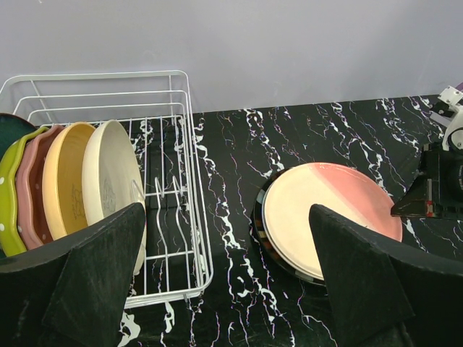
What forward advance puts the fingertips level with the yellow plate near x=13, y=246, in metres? Projected onto the approach axis, the distance from the fingertips to the yellow plate near x=13, y=246 comes to 0.039 m.
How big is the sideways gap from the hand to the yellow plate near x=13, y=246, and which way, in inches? The off-center distance of the yellow plate near x=13, y=246 from the gripper centerline is 8.2 in left.
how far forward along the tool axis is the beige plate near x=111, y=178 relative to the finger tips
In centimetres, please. The approach depth from the fingertips to the beige plate near x=111, y=178 is about 15.5 cm.
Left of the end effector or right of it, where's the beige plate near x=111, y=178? From the hand's current position, the beige plate near x=111, y=178 is to the left.
